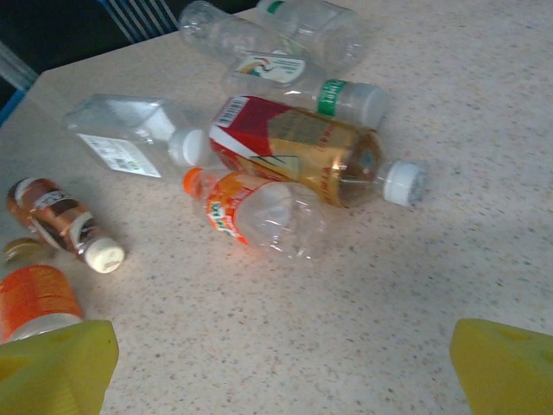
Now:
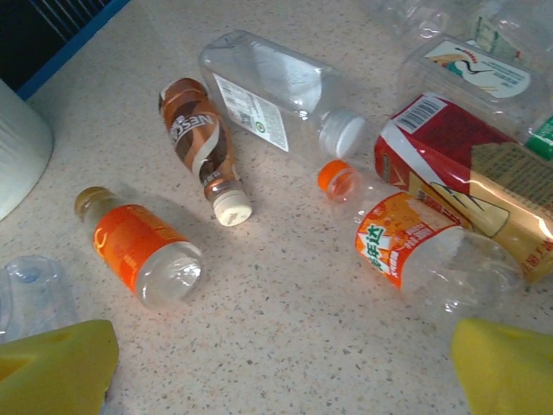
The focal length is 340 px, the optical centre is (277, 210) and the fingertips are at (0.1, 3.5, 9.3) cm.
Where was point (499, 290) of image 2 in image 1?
[313, 218]
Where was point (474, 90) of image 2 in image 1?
[269, 82]
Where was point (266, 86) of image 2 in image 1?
[116, 128]
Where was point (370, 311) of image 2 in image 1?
[243, 276]
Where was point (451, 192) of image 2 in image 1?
[263, 159]
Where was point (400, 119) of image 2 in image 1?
[219, 120]
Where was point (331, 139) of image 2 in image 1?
[178, 153]
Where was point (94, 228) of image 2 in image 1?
out of view
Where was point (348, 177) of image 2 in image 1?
[199, 177]
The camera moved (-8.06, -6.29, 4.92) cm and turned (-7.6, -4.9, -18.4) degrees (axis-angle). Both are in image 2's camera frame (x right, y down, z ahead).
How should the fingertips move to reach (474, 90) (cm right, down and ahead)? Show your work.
In image 1: (269, 82)
Lens distortion: small
Corrected for the turn = (269, 82) rotated by (7.6, 4.9, 18.4) degrees = (349, 36)
Shift in x = 349 - 474 = -125 px
Pixels from centre = 349 - 277 = 72 px
Depth = (focal length * move right - pixels from centre * move ahead) / shift = (340 * (-8.06) - 72 * 4.92) / (-125) = (-2740.4 - 354.24) / (-125) = -3094.64 / (-125) = 24.8 cm
Right of the camera: about 14.6 cm
Down from the camera: about -8.9 cm
From the fingertips = (right, down, depth) - fingertips = (14.6, -8.9, 24.8) - (0.1, 3.5, 9.3) = (14.5, -12.4, 15.5) cm
Between the fingers? no
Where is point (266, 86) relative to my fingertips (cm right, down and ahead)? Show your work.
In image 1: (116, 128)
Lens distortion: small
Corrected for the turn = (116, 128) rotated by (7.6, 4.9, 18.4) degrees = (184, 39)
Shift in x = 184 - 266 = -82 px
Pixels from centre = 184 - 277 = -93 px
Depth = (focal length * move right - pixels from centre * move ahead) / shift = (340 * (-8.06) - (-93) * 4.92) / (-82) = (-2740.4 - (-457.56)) / (-82) = -2282.84 / (-82) = 27.8 cm
Right of the camera: about -0.9 cm
Down from the camera: about -10.3 cm
From the fingertips = (right, down, depth) - fingertips = (-0.9, -10.3, 27.8) - (0.1, 3.5, 9.3) = (-1.0, -13.8, 18.5) cm
Between the fingers? no
